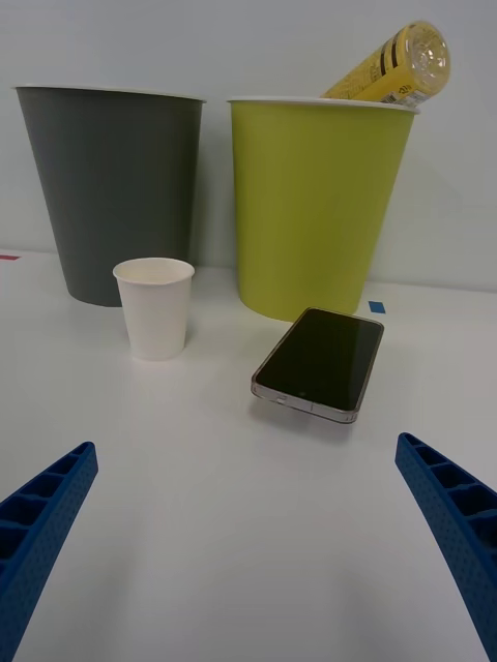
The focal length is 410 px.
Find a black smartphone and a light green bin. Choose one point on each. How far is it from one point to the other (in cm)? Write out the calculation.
Black smartphone: at (326, 364), depth ≈ 32.5 cm
Light green bin: at (313, 199), depth ≈ 40.5 cm
Gap in the image plane ≈ 15.9 cm
Depth gap = 40.5 - 32.5 = 8.0 cm
Total distance = √(gap in the image plane² + depth gap²) = √(15.9² + 8.0²) = 17.8 cm
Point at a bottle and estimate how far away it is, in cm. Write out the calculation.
Location: (416, 63)
Edge pixels: (372, 54), (415, 105)
Apparent size = √((415 - 372)² + (105 - 54)²) = 67 px
Real size ≈ 6.1 cm
Distance = focal length · real size / apparent size = 410 · 6.1 / 67 = 37.3 cm
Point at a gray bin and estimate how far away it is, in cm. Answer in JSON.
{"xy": [108, 178], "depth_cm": 40.5}
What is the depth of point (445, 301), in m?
0.570
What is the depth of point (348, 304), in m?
0.498
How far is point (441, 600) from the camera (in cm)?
20.4
